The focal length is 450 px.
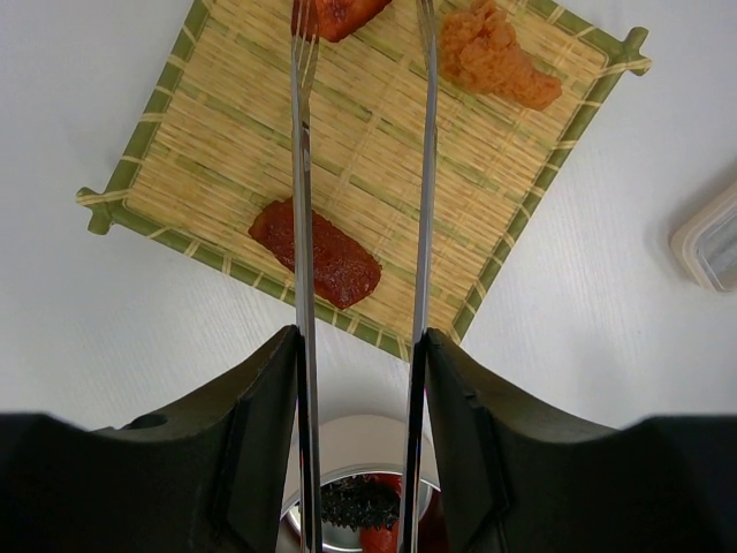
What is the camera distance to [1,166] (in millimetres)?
233

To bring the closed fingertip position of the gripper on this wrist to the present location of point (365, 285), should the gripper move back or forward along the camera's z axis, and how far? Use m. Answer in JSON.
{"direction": "forward", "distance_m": 0.101}

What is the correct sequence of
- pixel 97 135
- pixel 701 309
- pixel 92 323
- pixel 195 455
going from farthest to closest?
pixel 701 309, pixel 92 323, pixel 97 135, pixel 195 455

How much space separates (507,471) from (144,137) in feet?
0.759

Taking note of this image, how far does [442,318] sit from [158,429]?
8.44 inches

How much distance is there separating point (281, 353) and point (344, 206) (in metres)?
0.150

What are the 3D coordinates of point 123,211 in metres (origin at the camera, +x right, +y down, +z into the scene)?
(-0.123, -0.035, 0.223)

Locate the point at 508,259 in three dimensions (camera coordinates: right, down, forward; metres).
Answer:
(0.085, -0.013, 0.275)

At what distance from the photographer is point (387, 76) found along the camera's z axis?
9.49 inches

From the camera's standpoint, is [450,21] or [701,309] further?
[701,309]

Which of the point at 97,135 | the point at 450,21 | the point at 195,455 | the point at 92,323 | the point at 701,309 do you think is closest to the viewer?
the point at 195,455

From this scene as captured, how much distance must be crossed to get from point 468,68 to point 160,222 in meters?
0.173

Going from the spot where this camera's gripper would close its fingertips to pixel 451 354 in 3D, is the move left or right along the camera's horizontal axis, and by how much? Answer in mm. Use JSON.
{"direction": "right", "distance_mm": 23}

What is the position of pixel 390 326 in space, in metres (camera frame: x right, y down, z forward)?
(0.012, 0.027, 0.265)

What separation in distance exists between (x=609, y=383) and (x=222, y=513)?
0.304 m

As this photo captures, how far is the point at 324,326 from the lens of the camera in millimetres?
272

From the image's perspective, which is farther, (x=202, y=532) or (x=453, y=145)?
(x=453, y=145)

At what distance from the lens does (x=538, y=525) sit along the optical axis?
0.195ft

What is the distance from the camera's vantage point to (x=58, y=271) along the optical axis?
24.8cm

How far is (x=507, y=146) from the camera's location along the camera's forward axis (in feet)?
0.834

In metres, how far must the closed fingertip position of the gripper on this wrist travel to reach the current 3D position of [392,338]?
0.117

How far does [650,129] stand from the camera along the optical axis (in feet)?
0.873

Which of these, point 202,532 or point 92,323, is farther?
point 92,323

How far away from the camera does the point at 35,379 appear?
26.1 centimetres

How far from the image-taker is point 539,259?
0.278m

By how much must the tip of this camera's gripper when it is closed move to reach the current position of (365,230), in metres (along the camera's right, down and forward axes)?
(-0.001, -0.048, 0.108)

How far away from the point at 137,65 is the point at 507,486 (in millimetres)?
257
